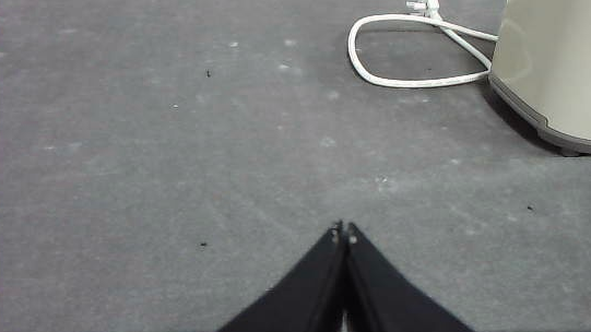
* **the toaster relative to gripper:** 18 centimeters to the right, 0 centimeters up, 24 centimeters forward
